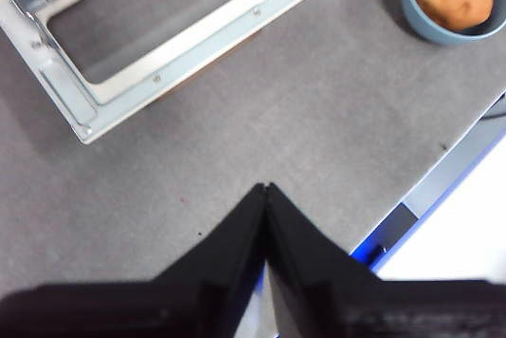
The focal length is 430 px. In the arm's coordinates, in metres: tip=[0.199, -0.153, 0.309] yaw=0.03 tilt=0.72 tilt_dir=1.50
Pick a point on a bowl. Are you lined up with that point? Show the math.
Bowl: at (428, 26)
Going straight down, the gripper lands at: (240, 253)
Error right in the image ≈ 0.192 m
Error up in the image ≈ 0.224 m
Image right, in the arm's axes = (cos(yaw), sin(yaw)) = (cos(0.03), sin(0.03)) = (1.000, 0.030)
Image up, in the arm's axes = (-sin(yaw), cos(yaw)) = (-0.030, 1.000)
Move = error right * image right + error up * image up = 0.192 * (1.000, 0.030) + 0.224 * (-0.030, 1.000) = (0.185, 0.230) m
Target = tip + move = (0.199, -0.153) + (0.185, 0.230) = (0.384, 0.077) m
Length of the move = sqrt(0.185^2 + 0.230^2) = 0.295 m
Lined up (within 0.02 m)? 0.295 >= 0.02, so no
